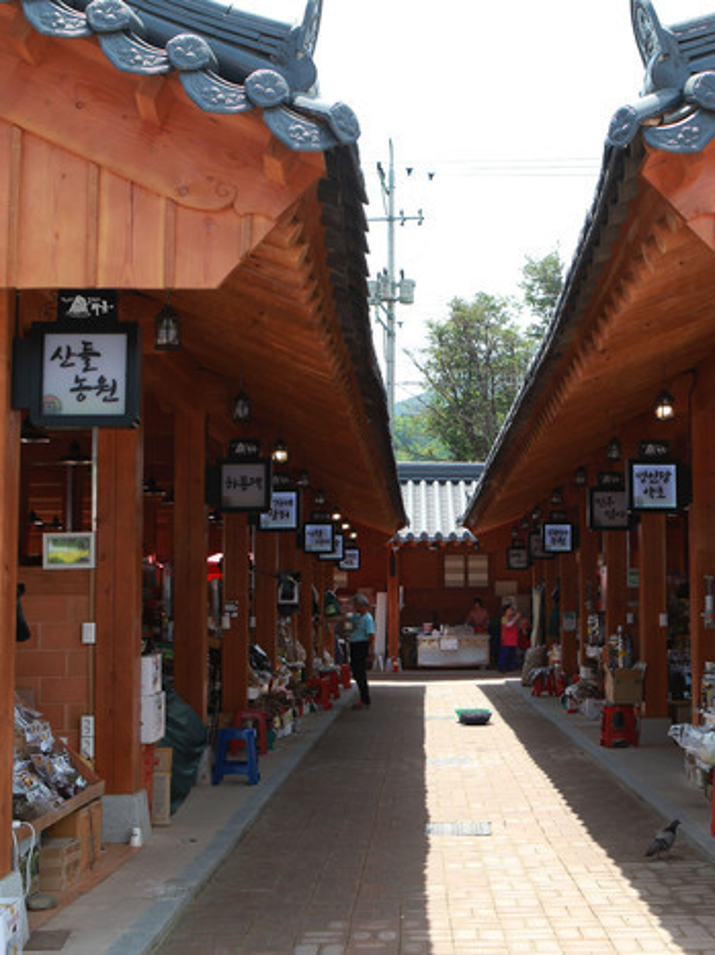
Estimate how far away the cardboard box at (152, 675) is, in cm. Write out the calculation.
Opposite edges: (150, 653), (151, 695)
True size ≈ 32.1 cm
Size in the image = √((151 − 150)² + (695 − 653)²) = 42 px
Focal length ≈ 1230 px
Distance from the camera = focal length × true size / size in the image = 1230 × 32.1 / 42 = 940.1 cm
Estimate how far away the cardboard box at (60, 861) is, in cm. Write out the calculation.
Opposite edges: (59, 837), (59, 892)
True size ≈ 34.4 cm
Size in the image = 892 − 837 = 55 px
Distance from the camera = focal length × true size / size in the image = 1230 × 34.4 / 55 = 769.3 cm
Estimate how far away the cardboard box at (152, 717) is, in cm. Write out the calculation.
Opposite edges: (153, 692), (152, 744)
True size ≈ 39.8 cm
Size in the image = √((153 − 152)² + (744 − 692)²) = 52 px
Distance from the camera = focal length × true size / size in the image = 1230 × 39.8 / 52 = 941.4 cm
